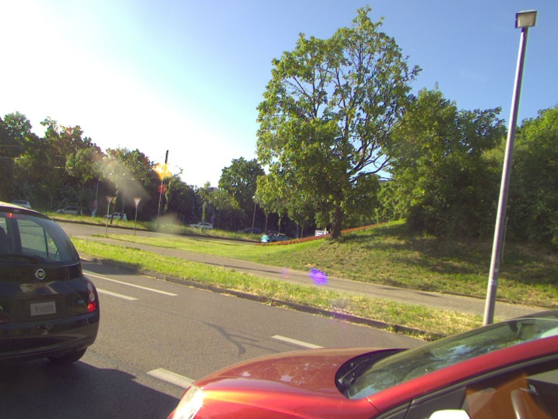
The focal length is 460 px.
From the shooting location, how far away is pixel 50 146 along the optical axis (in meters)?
69.9

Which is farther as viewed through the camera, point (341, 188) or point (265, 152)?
point (265, 152)

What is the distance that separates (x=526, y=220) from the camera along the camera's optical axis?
19828 millimetres

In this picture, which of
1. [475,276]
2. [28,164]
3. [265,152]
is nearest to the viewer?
[475,276]

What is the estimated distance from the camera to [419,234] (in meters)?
22.9

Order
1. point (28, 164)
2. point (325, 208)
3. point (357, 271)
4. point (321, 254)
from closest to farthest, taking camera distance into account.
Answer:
point (357, 271), point (321, 254), point (325, 208), point (28, 164)

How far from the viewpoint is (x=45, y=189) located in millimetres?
69239

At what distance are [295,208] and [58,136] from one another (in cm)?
4882

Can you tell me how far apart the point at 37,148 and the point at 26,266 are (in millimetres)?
75963

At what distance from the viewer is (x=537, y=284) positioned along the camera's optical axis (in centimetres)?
1650

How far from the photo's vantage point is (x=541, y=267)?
17742mm

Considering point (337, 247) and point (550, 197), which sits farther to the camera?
point (337, 247)

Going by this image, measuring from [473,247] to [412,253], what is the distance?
235cm

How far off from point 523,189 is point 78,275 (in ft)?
66.8

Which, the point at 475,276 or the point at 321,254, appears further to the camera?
the point at 321,254

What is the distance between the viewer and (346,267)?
20193mm

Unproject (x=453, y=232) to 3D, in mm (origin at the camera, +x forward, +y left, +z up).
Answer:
(21291, -7605, -1020)

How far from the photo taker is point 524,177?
2093 centimetres

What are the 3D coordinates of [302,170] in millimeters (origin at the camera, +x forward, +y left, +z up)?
(22203, -1053, 1765)

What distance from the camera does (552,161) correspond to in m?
22.5

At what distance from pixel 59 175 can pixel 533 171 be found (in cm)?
6785

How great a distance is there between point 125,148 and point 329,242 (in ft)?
95.8

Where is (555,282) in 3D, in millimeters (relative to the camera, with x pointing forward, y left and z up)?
(16640, -9257, -2407)
